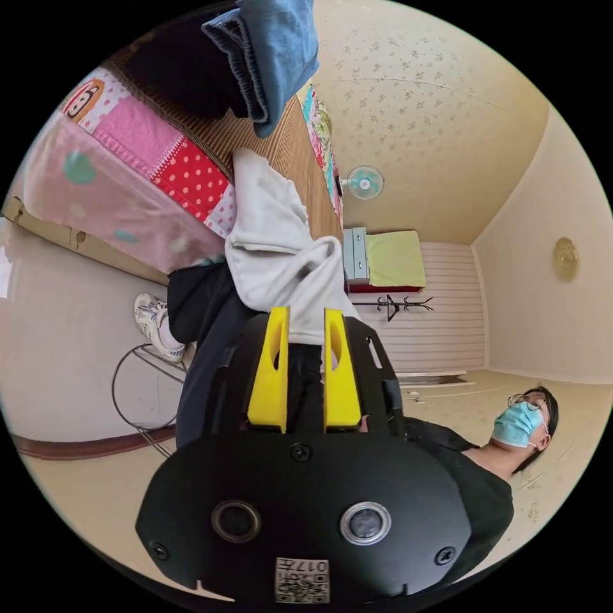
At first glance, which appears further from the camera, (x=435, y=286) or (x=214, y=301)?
(x=435, y=286)

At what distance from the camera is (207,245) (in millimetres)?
368

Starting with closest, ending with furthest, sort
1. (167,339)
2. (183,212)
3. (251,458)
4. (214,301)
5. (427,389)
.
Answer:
(251,458) → (183,212) → (214,301) → (167,339) → (427,389)

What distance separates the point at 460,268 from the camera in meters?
2.88

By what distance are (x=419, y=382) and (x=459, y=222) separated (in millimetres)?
2882

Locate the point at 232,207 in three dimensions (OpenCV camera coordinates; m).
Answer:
(-0.161, -0.220, 0.319)

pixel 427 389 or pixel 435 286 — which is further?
pixel 435 286

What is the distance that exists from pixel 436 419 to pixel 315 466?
1646 millimetres

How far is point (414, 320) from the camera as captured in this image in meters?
3.10

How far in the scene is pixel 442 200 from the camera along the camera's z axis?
2.03 meters

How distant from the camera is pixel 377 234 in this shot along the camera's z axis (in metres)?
3.19

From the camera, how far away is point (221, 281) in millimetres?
364

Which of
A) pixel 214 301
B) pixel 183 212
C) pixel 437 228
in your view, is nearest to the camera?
pixel 183 212

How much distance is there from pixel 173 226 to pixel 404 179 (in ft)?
9.18

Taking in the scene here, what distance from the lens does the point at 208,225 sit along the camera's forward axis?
0.30m

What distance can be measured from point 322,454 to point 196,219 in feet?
1.27

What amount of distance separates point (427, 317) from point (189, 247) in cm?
368.1

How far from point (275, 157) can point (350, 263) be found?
2740mm

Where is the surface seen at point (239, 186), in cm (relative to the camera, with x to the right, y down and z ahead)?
(-13.4, -24.1, 27.9)

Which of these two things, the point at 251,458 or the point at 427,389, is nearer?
the point at 251,458

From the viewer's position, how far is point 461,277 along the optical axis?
2.86 metres

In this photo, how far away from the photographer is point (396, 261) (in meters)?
2.95

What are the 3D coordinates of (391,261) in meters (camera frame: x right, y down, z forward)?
(1.464, -0.929, 2.970)
